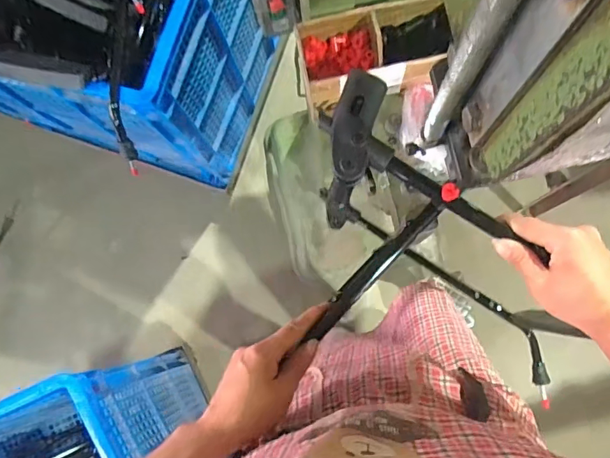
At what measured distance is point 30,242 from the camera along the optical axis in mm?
1475

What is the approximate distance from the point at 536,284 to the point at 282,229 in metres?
1.05

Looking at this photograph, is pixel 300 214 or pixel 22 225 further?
pixel 22 225

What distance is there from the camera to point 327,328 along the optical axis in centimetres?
44.7

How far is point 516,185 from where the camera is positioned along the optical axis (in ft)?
4.45

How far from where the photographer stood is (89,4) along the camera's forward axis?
0.82 metres

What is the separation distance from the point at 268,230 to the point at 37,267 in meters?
0.68

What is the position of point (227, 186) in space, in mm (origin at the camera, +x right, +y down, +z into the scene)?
(-209, -111, 1367)

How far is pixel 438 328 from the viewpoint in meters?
0.68

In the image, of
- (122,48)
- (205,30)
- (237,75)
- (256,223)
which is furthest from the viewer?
(256,223)

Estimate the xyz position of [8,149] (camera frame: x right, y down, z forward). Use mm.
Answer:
(-844, -215, 1488)

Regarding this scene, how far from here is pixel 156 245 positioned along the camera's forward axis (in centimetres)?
146.7

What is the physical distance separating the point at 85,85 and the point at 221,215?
0.65 meters

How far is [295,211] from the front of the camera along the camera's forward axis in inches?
52.90

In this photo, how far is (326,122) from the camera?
0.45 meters

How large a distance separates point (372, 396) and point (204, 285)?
104.1cm

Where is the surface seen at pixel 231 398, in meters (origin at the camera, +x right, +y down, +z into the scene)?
(-0.061, 0.143, 0.388)

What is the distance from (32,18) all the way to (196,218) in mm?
594

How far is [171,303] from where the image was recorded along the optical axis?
55.29 inches

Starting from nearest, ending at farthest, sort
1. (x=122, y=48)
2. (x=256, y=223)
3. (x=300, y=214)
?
(x=122, y=48) → (x=300, y=214) → (x=256, y=223)

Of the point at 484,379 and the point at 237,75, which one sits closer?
the point at 484,379

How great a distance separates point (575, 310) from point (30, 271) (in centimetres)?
148.6

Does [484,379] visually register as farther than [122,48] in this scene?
No
